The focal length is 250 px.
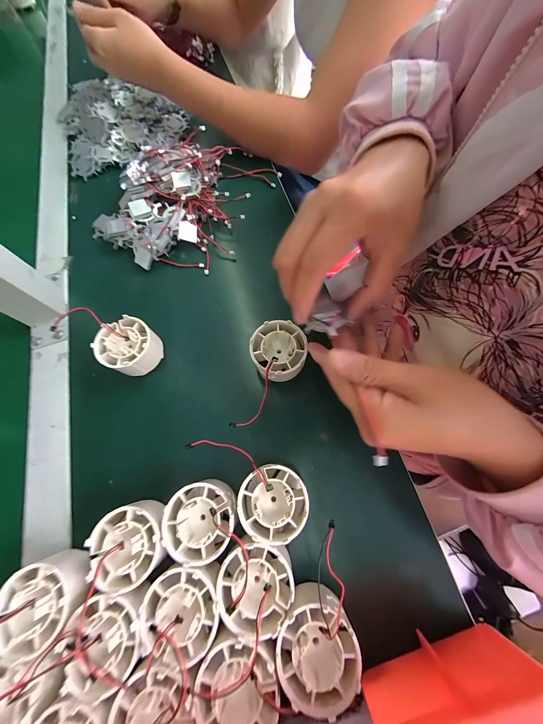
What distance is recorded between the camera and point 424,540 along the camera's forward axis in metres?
0.21

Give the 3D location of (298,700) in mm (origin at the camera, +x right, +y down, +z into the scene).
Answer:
(16, 201, 147)

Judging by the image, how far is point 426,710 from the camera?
12.5cm

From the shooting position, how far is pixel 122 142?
0.37 m

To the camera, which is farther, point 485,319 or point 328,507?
point 328,507

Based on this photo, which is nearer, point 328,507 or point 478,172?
point 478,172

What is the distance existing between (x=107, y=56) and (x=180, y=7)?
0.22 metres

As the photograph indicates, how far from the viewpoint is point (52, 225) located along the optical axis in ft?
1.12

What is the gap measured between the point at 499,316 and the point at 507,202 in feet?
0.23

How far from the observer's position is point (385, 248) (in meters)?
0.16

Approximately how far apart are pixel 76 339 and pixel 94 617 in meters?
0.25

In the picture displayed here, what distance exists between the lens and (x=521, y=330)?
0.16 metres

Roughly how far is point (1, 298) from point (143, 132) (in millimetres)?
312

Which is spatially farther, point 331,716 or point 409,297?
point 409,297

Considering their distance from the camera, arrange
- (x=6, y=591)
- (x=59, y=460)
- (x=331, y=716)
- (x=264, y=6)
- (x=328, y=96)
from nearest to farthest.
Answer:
(x=331, y=716) < (x=6, y=591) < (x=59, y=460) < (x=328, y=96) < (x=264, y=6)

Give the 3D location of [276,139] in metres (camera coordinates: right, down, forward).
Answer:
(0.007, -0.306, 0.339)

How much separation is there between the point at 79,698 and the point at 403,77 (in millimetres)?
477

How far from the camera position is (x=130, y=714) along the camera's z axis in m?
0.15

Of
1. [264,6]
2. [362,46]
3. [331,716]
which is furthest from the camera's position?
[264,6]

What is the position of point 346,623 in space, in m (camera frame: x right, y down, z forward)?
(0.049, 0.171, 0.161)

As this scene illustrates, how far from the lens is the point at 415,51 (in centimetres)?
21.8

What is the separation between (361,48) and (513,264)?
1.016ft

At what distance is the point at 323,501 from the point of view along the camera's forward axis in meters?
0.26
